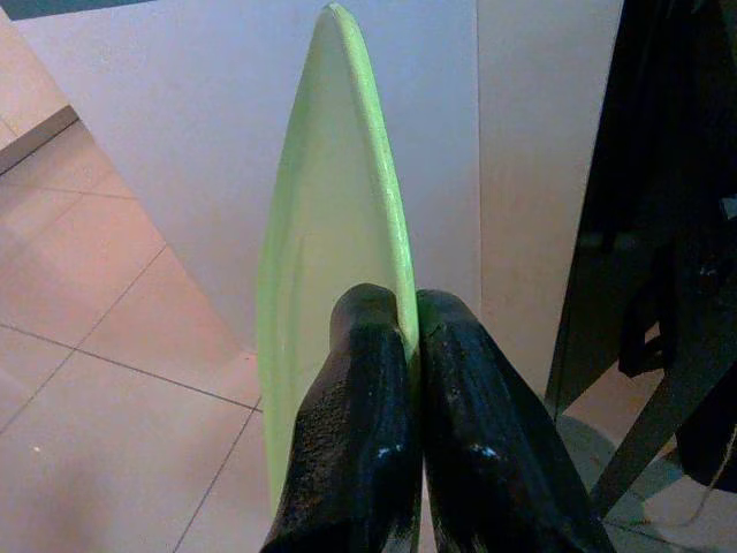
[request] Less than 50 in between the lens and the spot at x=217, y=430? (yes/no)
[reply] yes
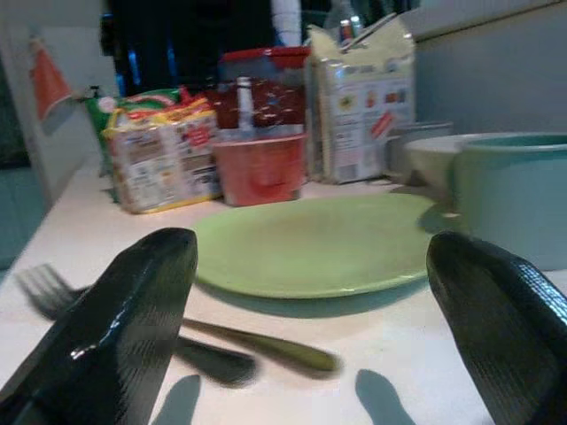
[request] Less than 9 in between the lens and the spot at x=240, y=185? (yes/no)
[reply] no
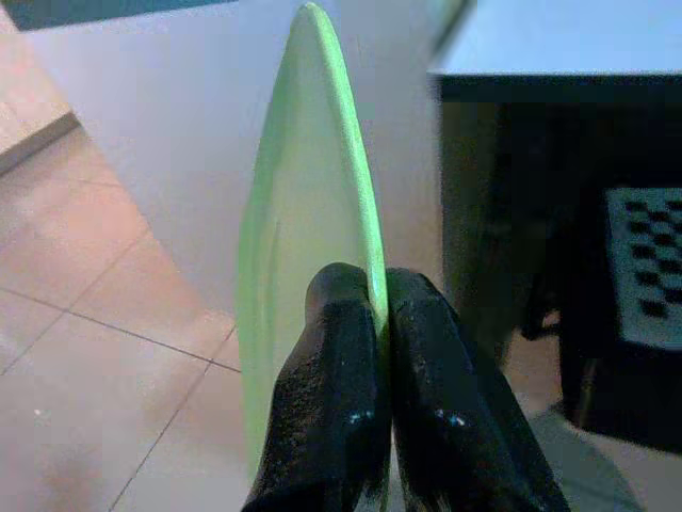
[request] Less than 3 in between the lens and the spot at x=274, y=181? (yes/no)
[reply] no
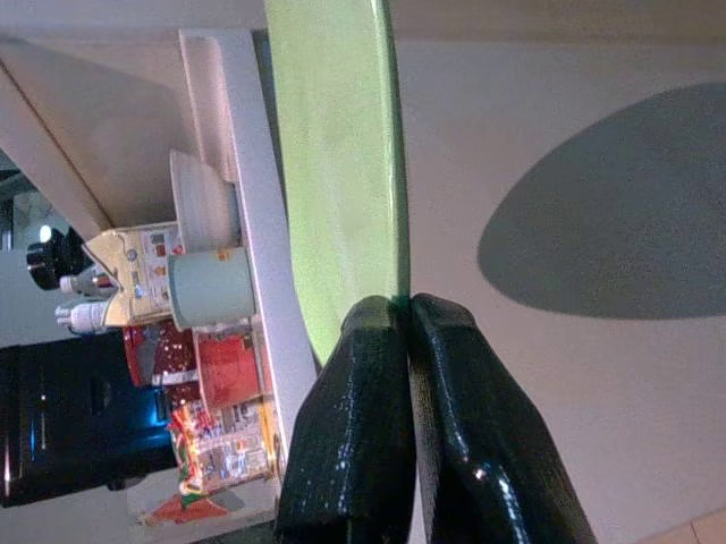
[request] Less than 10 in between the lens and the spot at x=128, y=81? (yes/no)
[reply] no
